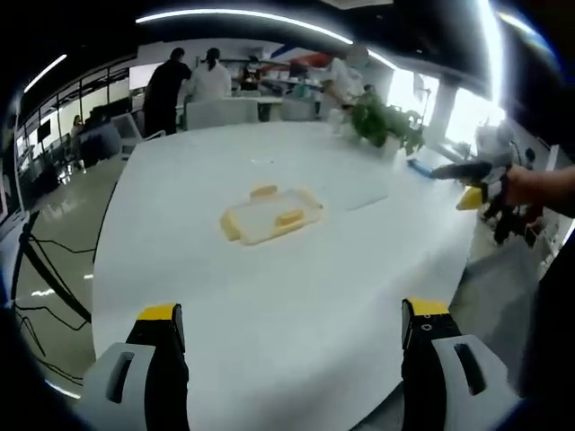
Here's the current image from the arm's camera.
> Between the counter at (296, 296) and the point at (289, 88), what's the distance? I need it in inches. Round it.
230 inches
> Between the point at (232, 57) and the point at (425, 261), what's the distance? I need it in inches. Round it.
216 inches
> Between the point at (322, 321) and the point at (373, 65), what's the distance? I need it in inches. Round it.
275 inches
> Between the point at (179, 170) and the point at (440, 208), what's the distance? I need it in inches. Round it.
33 inches
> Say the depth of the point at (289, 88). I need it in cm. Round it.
466 centimeters
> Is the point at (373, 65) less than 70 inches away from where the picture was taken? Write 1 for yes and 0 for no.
0
